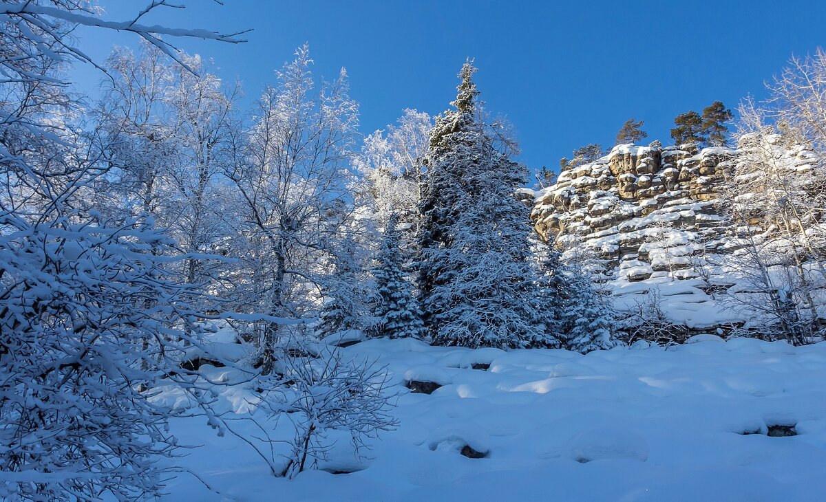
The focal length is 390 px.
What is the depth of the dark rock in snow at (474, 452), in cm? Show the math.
Endpoints: (460, 448), (486, 457)
Actual size ≈ 27.7 cm
Size in pixels = √((486 - 460)² + (457 - 448)²) = 28 px
Distance = focal length · actual size / size in pixels = 390 · 27.7 / 28 = 385.8 cm
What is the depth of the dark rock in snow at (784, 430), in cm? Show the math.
Endpoints: (766, 431), (797, 432)
Actual size ≈ 30.5 cm
Size in pixels = √((797 - 766)² + (432 - 431)²) = 31 px
Distance = focal length · actual size / size in pixels = 390 · 30.5 / 31 = 383.7 cm
